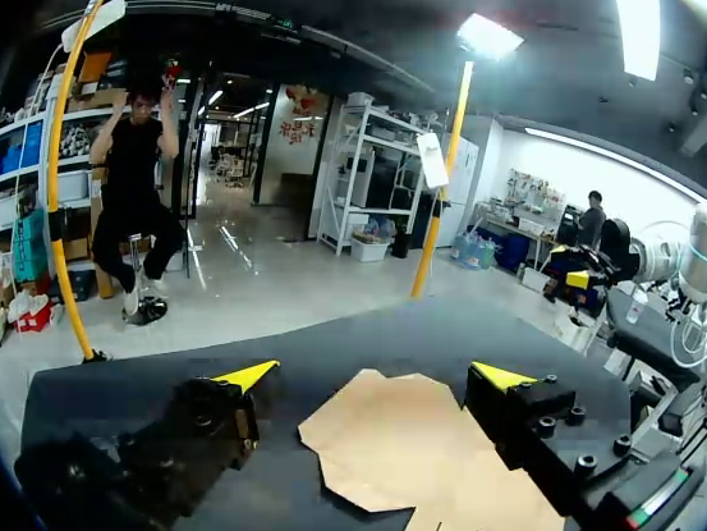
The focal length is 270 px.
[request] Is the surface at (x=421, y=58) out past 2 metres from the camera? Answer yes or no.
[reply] yes
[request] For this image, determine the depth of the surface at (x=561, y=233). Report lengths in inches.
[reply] 128.7 inches or so.
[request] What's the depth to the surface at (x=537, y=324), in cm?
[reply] 231.6 centimetres, roughly.
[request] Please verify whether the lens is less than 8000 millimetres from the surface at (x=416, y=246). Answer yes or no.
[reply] yes
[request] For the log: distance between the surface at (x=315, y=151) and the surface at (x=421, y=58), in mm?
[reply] Roughly 1954 millimetres in a straight line.
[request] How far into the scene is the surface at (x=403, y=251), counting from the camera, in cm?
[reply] It's 350.9 centimetres away.
